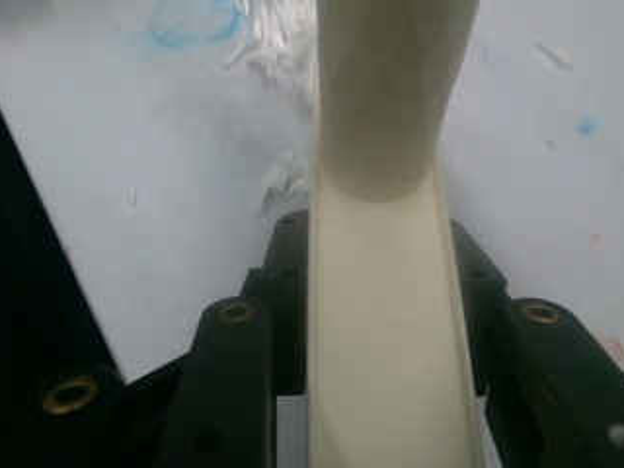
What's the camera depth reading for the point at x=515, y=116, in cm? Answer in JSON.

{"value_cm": 19.9}

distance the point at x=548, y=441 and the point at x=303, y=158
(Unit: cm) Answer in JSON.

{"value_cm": 15.4}

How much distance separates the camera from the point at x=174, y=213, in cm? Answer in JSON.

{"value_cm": 18.1}

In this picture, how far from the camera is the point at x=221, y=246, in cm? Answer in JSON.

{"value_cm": 17.4}

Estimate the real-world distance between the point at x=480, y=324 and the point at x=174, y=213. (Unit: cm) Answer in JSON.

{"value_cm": 13.8}

